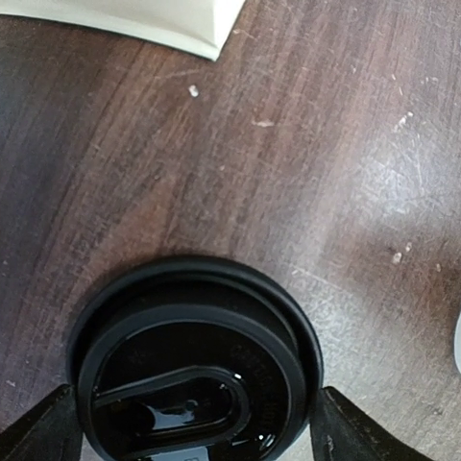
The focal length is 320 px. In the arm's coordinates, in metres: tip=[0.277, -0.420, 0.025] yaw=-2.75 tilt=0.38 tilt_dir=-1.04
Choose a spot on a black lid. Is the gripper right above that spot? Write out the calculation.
Black lid: pixel (195, 355)
Where the gripper would land: (197, 407)
Offset right in the picture ≈ -0.001 m
Offset up in the picture ≈ 0.021 m
Picture right, in the arm's axes = (cos(yaw), sin(yaw)) = (cos(-2.75), sin(-2.75)) = (-0.924, -0.382)
Picture up, in the arm's axes = (-sin(yaw), cos(yaw)) = (0.382, -0.924)
Move = offset right × picture right + offset up × picture up = -0.001 × (-0.924, -0.382) + 0.021 × (0.382, -0.924) = (0.009, -0.019) m
Target = tip + move = (0.277, -0.420) + (0.009, -0.019) = (0.286, -0.439) m
Length of the move = √(0.009² + (-0.019)²) = 0.021 m
Lined up (within 0.02 m)? 0.021 ≥ 0.02, so no
